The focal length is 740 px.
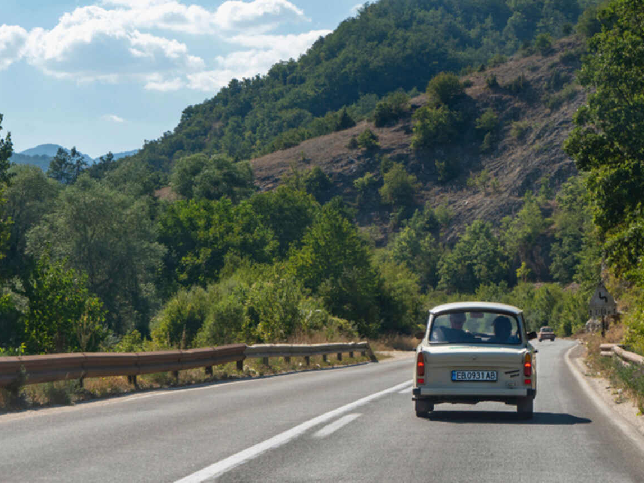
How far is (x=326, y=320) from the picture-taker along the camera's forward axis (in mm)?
39656

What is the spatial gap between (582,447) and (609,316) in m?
33.9

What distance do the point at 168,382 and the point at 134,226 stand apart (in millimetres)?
45811

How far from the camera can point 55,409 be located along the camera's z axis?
443 inches

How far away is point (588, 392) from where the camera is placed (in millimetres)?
15799

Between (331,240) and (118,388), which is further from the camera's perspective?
(331,240)

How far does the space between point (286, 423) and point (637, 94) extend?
2312 centimetres

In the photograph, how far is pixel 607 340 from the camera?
1335 inches

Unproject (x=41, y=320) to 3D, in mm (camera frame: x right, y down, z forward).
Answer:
(-7946, 2239, 21110)

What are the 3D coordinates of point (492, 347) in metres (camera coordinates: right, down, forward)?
(2.34, 1.46, 10.16)

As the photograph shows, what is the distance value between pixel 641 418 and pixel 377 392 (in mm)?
5241

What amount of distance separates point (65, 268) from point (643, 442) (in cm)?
5235

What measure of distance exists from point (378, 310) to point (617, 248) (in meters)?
34.5

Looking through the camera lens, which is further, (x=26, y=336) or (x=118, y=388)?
(x=26, y=336)

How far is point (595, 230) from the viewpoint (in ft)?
135

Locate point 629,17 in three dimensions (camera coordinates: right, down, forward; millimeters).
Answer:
(11567, -8436, 27735)

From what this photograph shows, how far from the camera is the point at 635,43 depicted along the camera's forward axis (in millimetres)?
26987

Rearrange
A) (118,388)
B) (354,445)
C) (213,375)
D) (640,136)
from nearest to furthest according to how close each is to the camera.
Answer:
(354,445) → (118,388) → (213,375) → (640,136)

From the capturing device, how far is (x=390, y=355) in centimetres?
4164

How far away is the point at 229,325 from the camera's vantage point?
107 feet

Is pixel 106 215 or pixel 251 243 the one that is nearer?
pixel 106 215

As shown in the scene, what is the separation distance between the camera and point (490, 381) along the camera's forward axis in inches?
389

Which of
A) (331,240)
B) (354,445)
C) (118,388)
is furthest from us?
(331,240)
